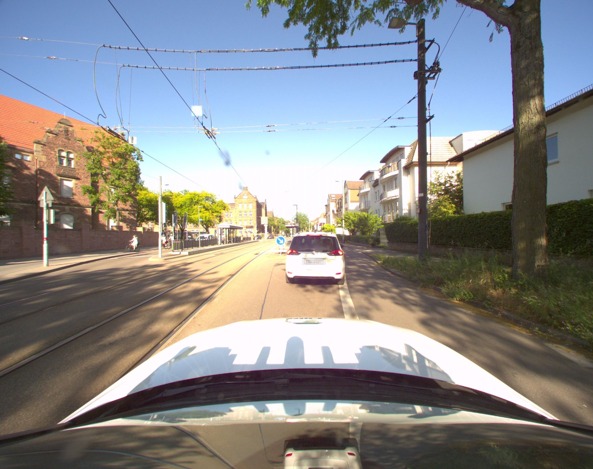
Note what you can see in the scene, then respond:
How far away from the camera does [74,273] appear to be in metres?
9.82

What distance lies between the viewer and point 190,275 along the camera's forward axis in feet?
28.9

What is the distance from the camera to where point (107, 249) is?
23.1 metres

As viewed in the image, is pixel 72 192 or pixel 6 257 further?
pixel 72 192

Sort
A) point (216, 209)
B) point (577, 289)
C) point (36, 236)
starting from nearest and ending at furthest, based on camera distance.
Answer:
point (577, 289) → point (36, 236) → point (216, 209)

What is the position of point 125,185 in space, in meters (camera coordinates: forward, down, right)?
(37.24, -7.96, -29.44)

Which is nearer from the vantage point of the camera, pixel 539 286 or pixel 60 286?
pixel 539 286

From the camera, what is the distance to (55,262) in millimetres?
13108

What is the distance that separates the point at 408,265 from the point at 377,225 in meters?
20.6

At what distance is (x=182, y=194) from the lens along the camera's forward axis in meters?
58.3

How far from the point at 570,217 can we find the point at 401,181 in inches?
768

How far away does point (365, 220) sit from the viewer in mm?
28568

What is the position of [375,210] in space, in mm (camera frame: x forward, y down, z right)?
(34279, -3395, 11617)

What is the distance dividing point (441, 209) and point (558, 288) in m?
14.8

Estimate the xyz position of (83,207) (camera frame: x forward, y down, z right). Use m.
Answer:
(32.03, -3.60, -31.36)

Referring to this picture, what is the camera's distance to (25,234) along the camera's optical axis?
15311 millimetres

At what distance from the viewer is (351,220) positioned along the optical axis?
3002 cm

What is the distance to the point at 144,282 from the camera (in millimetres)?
7762

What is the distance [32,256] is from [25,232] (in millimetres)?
1728

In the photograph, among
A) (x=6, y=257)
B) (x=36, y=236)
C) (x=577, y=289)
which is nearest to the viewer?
(x=577, y=289)

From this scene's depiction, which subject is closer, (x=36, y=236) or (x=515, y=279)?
(x=515, y=279)

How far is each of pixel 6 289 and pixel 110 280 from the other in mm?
2583

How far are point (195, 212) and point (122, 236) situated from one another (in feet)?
89.8
